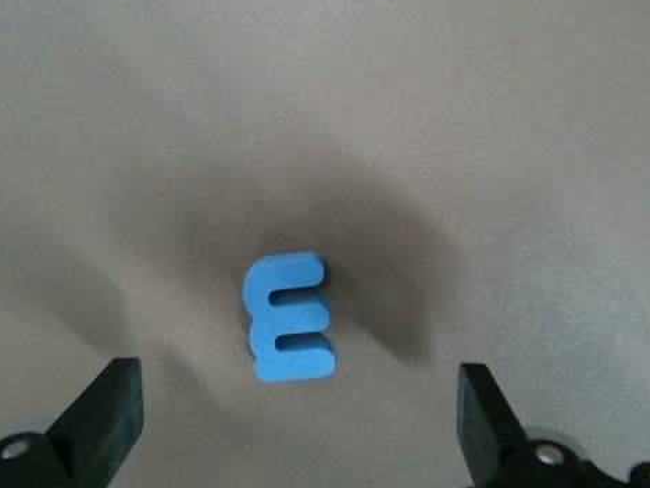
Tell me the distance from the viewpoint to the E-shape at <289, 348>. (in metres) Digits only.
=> 0.160
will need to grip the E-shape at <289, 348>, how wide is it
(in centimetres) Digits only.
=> 2.2
